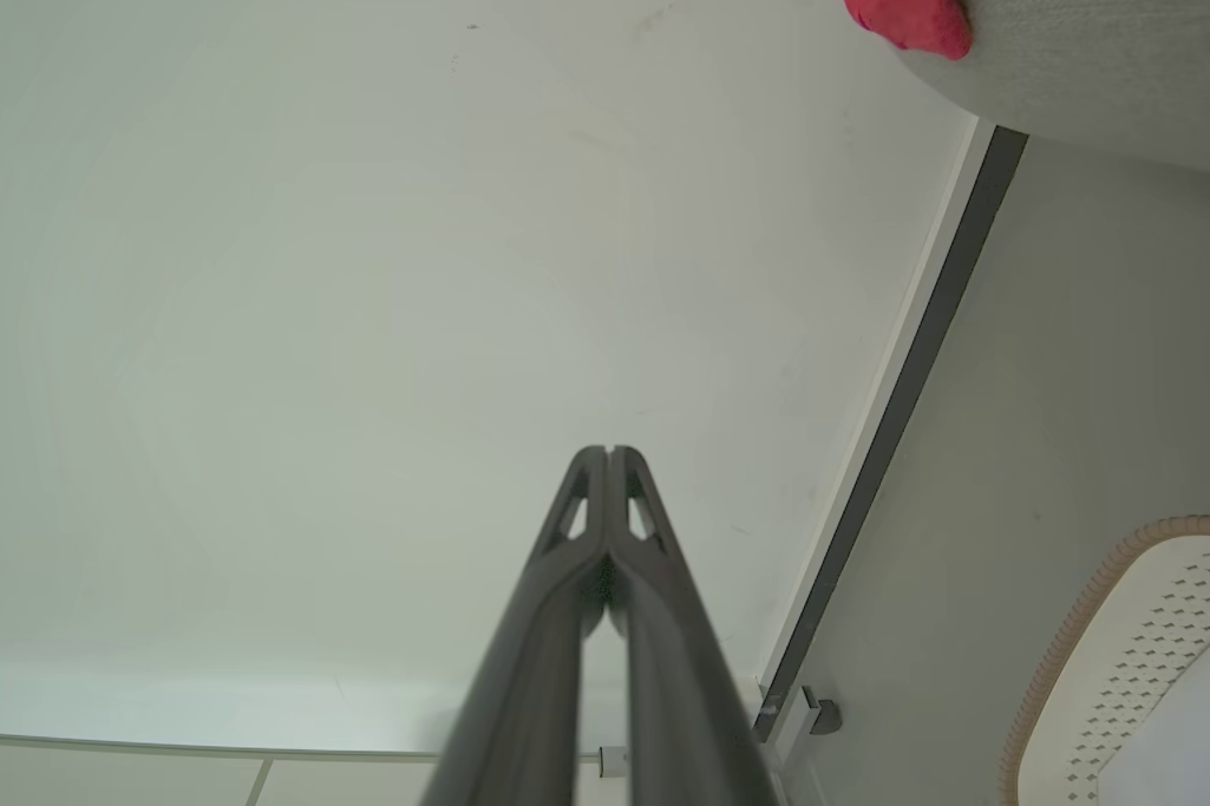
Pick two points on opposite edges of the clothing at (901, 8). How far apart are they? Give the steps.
Actual span ~ 5.5 cm
Edge pixels: (848, 8), (965, 8)
Span in the image = 965 - 848 = 117 px
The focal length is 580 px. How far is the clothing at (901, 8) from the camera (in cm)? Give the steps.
Distance = focal length * actual span / span in the image = 580 * 5.5 / 117 = 27.3 cm
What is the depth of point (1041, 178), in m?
0.595
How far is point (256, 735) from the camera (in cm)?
107.7
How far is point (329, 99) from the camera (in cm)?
55.6
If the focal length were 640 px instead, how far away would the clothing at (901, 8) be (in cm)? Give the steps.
Distance = focal length * actual span / span in the image = 640 * 5.5 / 117 = 30.1 cm
